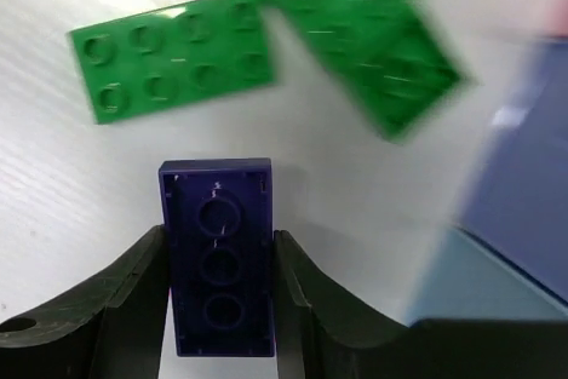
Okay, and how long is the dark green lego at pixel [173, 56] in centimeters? End to end, the dark green lego at pixel [173, 56] spans about 6.3 cm.
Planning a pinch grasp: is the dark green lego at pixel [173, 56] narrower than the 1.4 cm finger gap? no
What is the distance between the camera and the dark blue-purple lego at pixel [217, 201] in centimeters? The dark blue-purple lego at pixel [217, 201] lies at roughly 13.7 cm from the camera.
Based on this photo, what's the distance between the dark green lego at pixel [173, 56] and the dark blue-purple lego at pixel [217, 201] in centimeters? The distance of the dark green lego at pixel [173, 56] from the dark blue-purple lego at pixel [217, 201] is about 5.7 cm.
